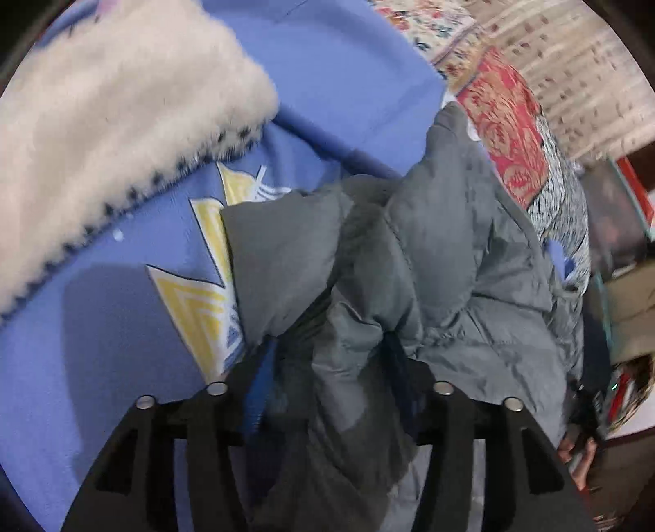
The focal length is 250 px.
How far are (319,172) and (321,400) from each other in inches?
5.26

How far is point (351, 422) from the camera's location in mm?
89

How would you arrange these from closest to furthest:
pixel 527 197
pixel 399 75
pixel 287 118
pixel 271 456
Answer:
1. pixel 271 456
2. pixel 287 118
3. pixel 399 75
4. pixel 527 197

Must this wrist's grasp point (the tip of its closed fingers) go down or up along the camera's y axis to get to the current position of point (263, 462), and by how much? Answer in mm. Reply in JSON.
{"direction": "down", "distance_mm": 45}

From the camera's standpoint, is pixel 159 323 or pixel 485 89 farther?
pixel 485 89

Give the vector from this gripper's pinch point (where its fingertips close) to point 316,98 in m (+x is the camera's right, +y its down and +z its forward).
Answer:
(-0.008, -0.165, 0.018)

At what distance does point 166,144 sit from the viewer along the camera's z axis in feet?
0.312

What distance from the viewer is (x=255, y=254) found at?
4.30 inches

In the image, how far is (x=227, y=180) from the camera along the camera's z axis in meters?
0.125

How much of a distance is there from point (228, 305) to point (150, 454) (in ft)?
0.238

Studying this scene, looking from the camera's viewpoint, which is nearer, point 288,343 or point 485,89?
point 288,343

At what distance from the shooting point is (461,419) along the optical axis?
0.057 metres

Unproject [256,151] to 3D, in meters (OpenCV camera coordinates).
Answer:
(-0.046, -0.082, 0.142)

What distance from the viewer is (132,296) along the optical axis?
0.085m

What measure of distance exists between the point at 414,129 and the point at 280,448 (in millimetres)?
252

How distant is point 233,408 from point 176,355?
0.140 ft

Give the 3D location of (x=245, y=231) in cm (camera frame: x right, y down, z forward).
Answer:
(-3.8, -2.2, 11.2)

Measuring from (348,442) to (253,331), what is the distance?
63mm

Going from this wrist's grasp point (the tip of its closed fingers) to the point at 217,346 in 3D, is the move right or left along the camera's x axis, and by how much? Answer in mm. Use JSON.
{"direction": "left", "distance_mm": 47}

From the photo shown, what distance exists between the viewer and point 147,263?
0.093m

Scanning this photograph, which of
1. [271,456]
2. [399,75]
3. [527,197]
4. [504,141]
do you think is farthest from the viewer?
[527,197]

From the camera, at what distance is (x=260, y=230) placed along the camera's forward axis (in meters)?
0.111

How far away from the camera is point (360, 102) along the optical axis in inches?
6.49

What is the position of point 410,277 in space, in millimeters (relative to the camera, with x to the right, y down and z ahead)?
(35, 0, 103)

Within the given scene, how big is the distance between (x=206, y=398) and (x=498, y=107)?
40.0cm

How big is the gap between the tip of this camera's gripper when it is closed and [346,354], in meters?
0.036

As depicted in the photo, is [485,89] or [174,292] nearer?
[174,292]
